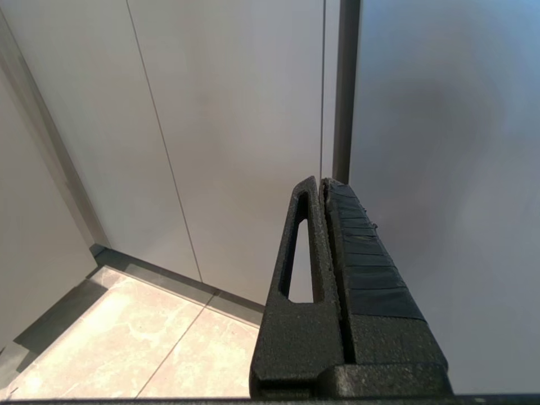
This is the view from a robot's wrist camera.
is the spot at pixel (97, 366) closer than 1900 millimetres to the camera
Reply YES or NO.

YES

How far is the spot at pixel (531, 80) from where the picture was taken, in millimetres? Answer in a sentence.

The spot at pixel (531, 80) lies at roughly 297 millimetres from the camera.

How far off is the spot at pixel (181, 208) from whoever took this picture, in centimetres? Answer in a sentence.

From the viewpoint of this photo, the spot at pixel (181, 208) is 79.6 centimetres away.

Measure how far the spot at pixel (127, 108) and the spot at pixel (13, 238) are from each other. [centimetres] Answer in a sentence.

distance from the spot at pixel (127, 108) to the spot at pixel (13, 238) is roughly 39.1 centimetres

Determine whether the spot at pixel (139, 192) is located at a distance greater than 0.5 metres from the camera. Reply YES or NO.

YES

